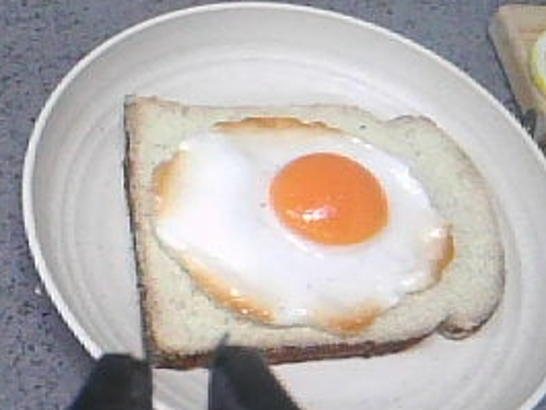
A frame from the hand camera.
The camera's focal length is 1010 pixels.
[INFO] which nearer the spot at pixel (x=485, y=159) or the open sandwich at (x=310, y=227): open sandwich at (x=310, y=227)
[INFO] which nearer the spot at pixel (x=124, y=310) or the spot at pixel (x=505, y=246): spot at pixel (x=124, y=310)
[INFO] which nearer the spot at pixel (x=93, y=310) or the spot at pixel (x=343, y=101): spot at pixel (x=93, y=310)
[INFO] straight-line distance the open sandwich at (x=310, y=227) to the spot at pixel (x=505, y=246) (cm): 8
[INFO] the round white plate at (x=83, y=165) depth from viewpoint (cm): 36
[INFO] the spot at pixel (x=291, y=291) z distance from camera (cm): 33
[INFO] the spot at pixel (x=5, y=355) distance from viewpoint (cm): 32
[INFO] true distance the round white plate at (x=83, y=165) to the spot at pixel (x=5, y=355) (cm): 8
